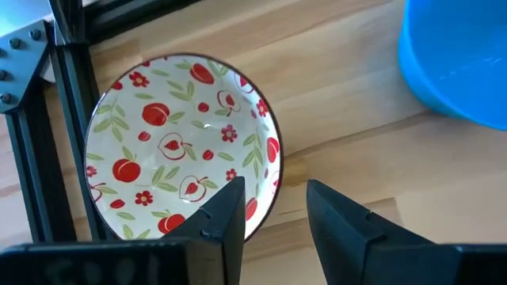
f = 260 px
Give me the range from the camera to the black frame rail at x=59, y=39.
8.0 in

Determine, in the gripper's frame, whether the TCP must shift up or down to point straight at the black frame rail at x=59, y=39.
Up

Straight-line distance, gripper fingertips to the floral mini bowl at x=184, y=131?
4.2 in

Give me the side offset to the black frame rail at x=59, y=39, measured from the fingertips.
Left 6.6 in

